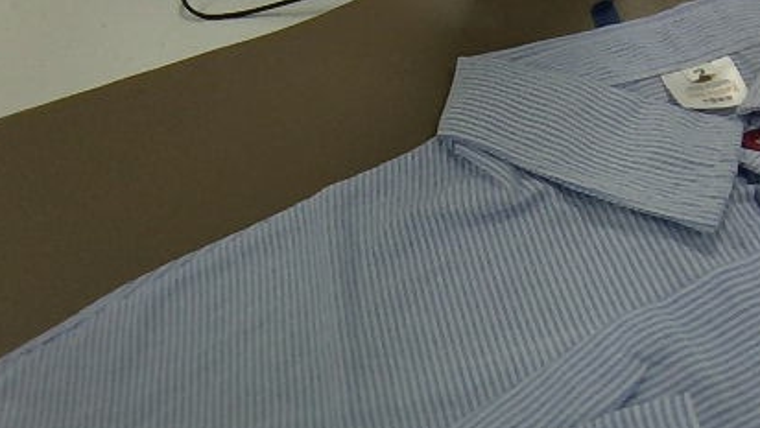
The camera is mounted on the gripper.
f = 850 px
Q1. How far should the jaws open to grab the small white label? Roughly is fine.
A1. Approx. 26 mm

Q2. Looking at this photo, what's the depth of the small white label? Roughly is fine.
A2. Approx. 303 mm

